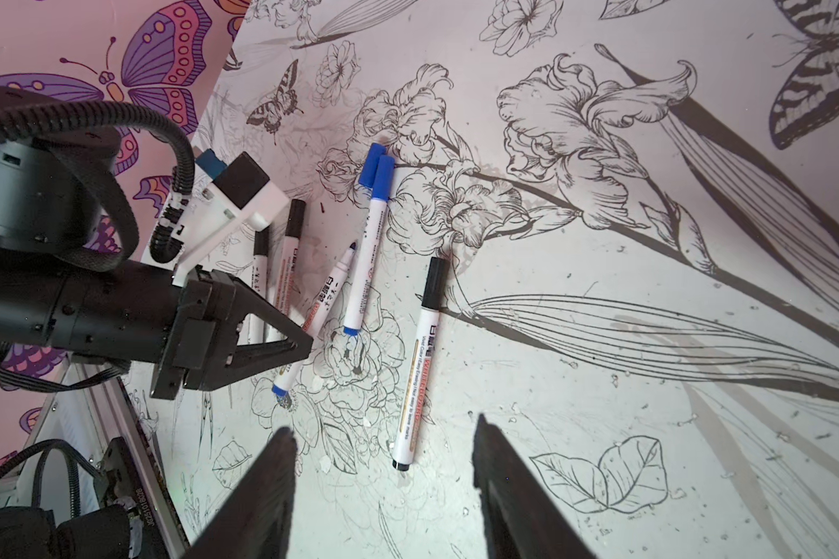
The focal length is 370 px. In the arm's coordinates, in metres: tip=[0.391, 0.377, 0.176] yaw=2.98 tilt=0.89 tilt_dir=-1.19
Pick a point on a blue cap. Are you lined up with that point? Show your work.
Blue cap: pixel (377, 150)
Spot straight below the gripper: (518, 387)
Offset right in the image ≈ -0.092 m
Offset up in the image ≈ 0.169 m
Image right, in the arm's axes = (cos(yaw), sin(yaw)) = (cos(2.98), sin(2.98)) = (-0.987, 0.161)
Image up, in the arm's axes = (-sin(yaw), cos(yaw)) = (-0.161, -0.987)
Move = offset right × image right + offset up × image up = -0.092 × (-0.987, 0.161) + 0.169 × (-0.161, -0.987) = (0.064, -0.182) m
New position = tip + move = (0.391, 0.377) + (0.064, -0.182) = (0.455, 0.195) m
Length of the move = √(0.064² + (-0.182)²) = 0.193 m
Lined up (within 0.02 m)? 0.193 ≥ 0.02, so no
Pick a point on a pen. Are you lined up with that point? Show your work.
Pen: pixel (405, 443)
Spot straight below the gripper: (518, 387)
Offset right in the image ≈ -0.074 m
Offset up in the image ≈ -0.036 m
Image right, in the arm's axes = (cos(yaw), sin(yaw)) = (cos(2.98), sin(2.98)) = (-0.987, 0.161)
Image up, in the arm's axes = (-sin(yaw), cos(yaw)) = (-0.161, -0.987)
Move = offset right × image right + offset up × image up = -0.074 × (-0.987, 0.161) + (-0.036) × (-0.161, -0.987) = (0.079, 0.024) m
New position = tip + move = (0.391, 0.377) + (0.079, 0.024) = (0.470, 0.401) m
Length of the move = √(0.079² + 0.024²) = 0.083 m
Lined up (within 0.02 m)? 0.083 ≥ 0.02, so no
